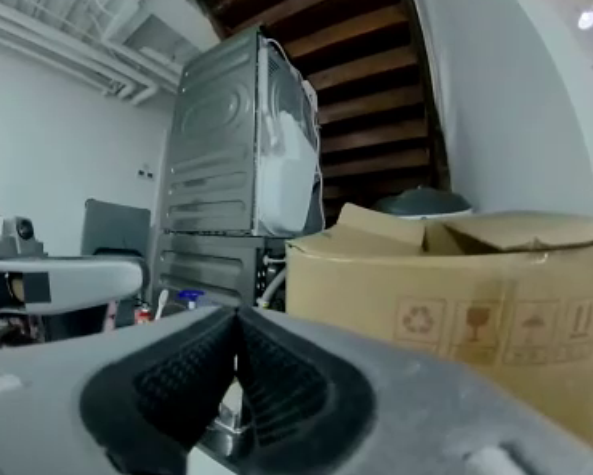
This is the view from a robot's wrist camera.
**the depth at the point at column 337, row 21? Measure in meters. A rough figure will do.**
~1.25 m.

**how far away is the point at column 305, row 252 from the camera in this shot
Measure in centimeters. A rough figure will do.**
~34 cm.

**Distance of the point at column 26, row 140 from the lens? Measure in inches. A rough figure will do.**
~42 in.

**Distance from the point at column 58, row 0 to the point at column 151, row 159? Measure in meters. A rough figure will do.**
~1.83 m.

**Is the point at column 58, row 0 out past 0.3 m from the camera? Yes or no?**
Yes.

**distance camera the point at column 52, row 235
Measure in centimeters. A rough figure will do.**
~139 cm.

